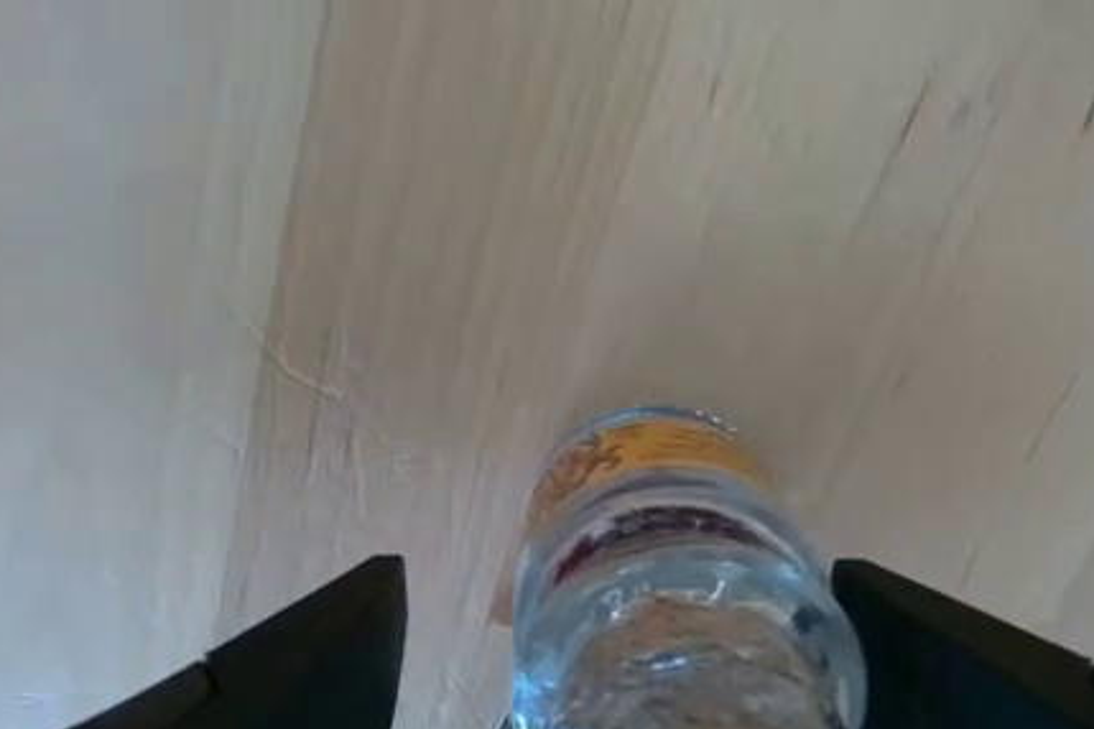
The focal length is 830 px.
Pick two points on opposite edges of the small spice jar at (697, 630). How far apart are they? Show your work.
Real size ~ 3.7 cm
Edge pixels: (513, 723), (821, 569)
Size in the image = sqrt((821 - 513)**2 + (723 - 569)**2) = 344 px
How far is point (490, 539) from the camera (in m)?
0.14
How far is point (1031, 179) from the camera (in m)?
0.12
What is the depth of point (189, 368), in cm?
13.1
